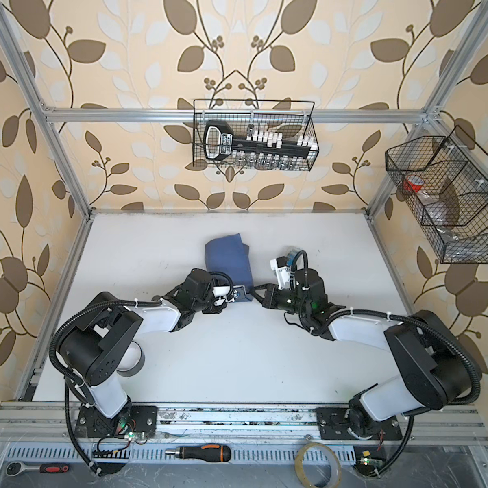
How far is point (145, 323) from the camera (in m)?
0.558
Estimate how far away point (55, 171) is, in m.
1.068
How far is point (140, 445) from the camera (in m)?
0.725
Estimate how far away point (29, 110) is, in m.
0.904
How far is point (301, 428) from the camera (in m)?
0.753
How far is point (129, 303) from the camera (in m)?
0.544
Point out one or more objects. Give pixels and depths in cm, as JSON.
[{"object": "clear tape roll", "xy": [300, 454], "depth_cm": 71.2}, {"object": "black orange screwdriver", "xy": [212, 453], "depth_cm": 69.0}, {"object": "black socket set rail", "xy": [220, 140], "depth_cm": 85.0}, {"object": "grey duct tape roll", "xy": [133, 362], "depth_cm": 81.0}]
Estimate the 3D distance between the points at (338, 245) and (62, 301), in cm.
100.2
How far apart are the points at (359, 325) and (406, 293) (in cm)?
61.7
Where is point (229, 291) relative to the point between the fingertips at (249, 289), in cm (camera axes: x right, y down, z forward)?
-6.5, -1.1, -9.5
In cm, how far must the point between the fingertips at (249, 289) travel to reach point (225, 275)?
12.1
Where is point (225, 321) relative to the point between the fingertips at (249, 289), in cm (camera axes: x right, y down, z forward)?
-6.8, 10.5, 4.0
